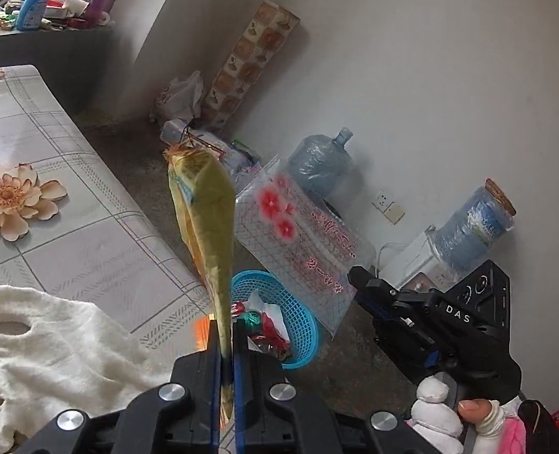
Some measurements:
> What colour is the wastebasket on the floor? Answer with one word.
Blue
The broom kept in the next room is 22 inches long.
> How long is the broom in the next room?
The broom is 22 inches long.
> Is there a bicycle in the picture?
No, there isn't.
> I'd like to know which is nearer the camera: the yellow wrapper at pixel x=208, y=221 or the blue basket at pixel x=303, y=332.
yellow wrapper
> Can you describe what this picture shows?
A gripper holds a crumpled wrapper beside a table with a patterned cloth, with a wastebasket, large water jugs and a plain wall in the background.
